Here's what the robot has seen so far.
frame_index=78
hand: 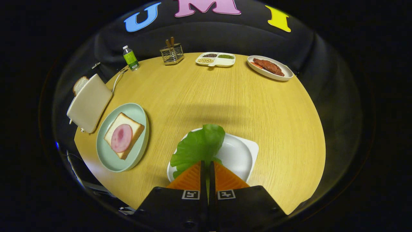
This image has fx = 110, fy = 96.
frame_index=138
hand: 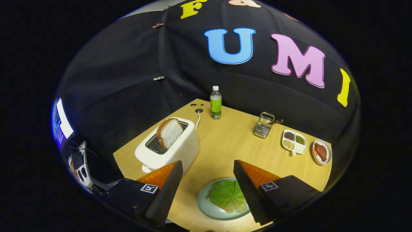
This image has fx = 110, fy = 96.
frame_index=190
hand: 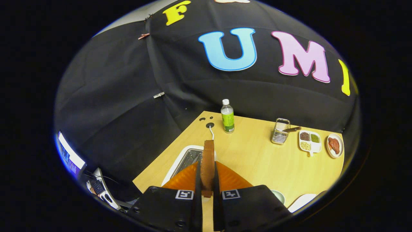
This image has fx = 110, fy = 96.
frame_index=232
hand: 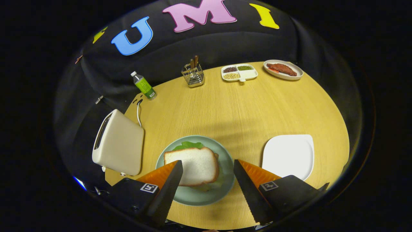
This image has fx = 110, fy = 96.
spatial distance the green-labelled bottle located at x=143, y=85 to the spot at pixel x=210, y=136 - 45.6 centimetres.
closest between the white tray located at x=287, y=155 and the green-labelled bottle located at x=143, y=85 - The white tray.
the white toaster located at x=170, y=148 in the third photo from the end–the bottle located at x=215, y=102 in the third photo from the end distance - 36.6 centimetres.
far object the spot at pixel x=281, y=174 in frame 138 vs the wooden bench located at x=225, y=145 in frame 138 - The wooden bench located at x=225, y=145 in frame 138.
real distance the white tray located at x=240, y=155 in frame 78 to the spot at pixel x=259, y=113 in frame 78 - 12.2 centimetres.
